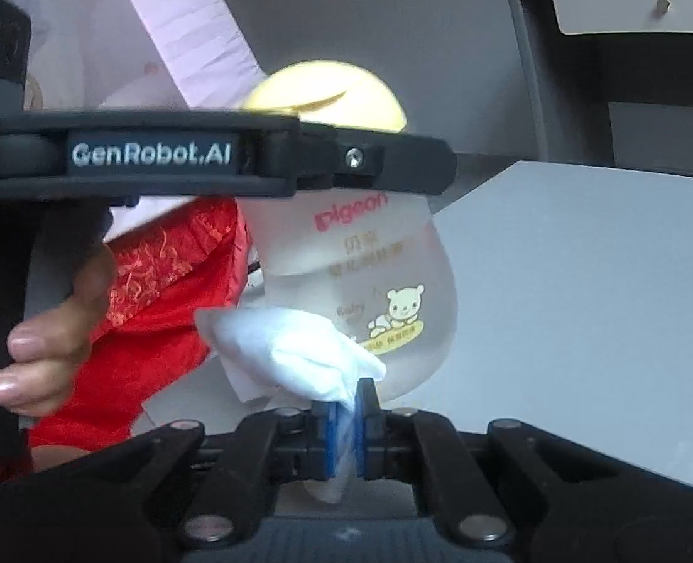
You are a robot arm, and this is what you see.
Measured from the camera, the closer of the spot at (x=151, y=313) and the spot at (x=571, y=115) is the spot at (x=151, y=313).
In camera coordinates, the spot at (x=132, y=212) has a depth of 22.6 inches.
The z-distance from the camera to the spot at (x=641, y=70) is 46.5 inches.
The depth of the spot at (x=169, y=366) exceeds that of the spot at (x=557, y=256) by 16.4 inches.
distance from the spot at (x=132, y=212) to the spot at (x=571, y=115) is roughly 46.2 inches
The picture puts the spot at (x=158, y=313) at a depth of 26.2 inches.
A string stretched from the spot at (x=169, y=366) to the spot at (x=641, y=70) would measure 61.2 inches.
